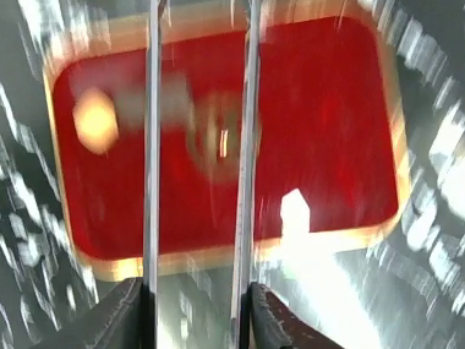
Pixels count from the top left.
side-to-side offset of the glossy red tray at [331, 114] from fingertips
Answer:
Right 94 mm.
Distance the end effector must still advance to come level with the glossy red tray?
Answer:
210 mm.
